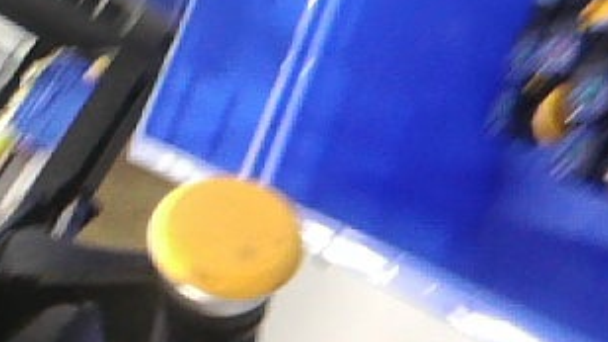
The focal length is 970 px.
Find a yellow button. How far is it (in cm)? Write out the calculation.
Location: (226, 240)
Edges: (149, 239), (301, 239)
Size in the image = 301 - 149 = 152 px
Actual size ≈ 3.8 cm
Distance from the camera = focal length · actual size / size in the image = 970 · 3.8 / 152 = 24.2 cm
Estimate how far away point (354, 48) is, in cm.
63.8
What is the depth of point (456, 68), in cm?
66.6
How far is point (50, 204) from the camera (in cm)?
34.9
